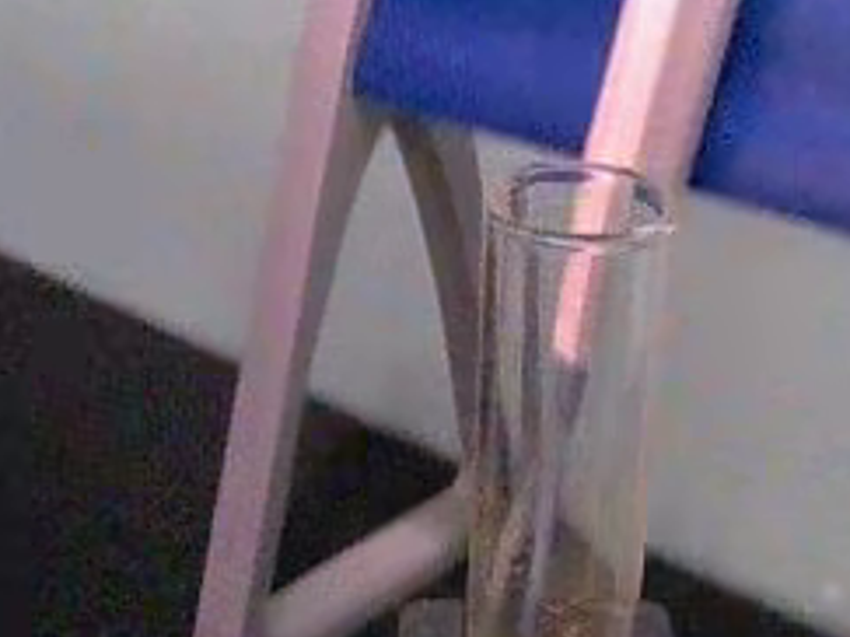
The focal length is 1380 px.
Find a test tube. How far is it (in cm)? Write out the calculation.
Location: (554, 267)
Endpoints: (474, 536), (641, 549)
Size in pixels = sqrt((641 - 474)^2 + (549 - 536)^2) = 168 px
Real size: about 1.5 cm
Depth = focal length * real size / size in pixels = 1380 * 1.5 / 168 = 12.3 cm
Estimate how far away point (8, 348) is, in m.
0.697
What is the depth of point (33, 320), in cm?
72.9
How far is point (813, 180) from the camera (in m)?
0.333
